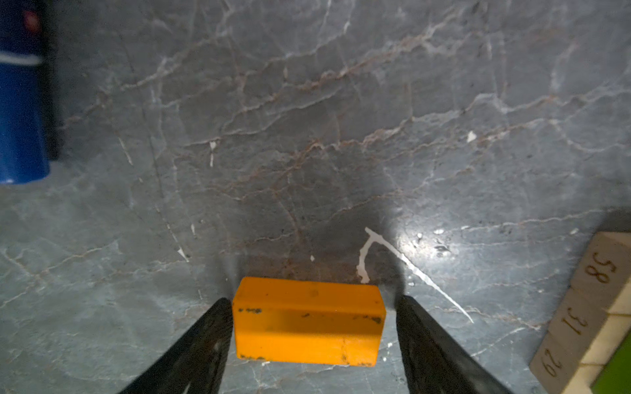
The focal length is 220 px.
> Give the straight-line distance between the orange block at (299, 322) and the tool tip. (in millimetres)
Close to 13 mm.
